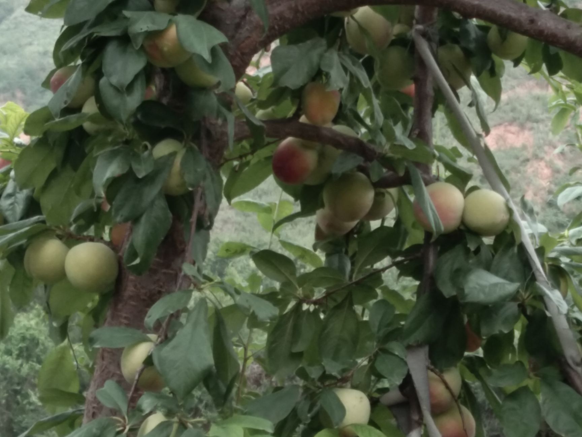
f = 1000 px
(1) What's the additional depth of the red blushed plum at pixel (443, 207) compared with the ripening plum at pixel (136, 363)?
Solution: 176 mm.
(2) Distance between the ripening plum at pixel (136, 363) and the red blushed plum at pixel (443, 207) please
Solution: 386 mm.
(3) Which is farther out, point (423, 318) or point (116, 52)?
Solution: Point (423, 318).
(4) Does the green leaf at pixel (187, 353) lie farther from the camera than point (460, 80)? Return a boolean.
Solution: False
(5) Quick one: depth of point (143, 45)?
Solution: 913 mm.
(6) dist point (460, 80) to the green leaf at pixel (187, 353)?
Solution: 594 mm.
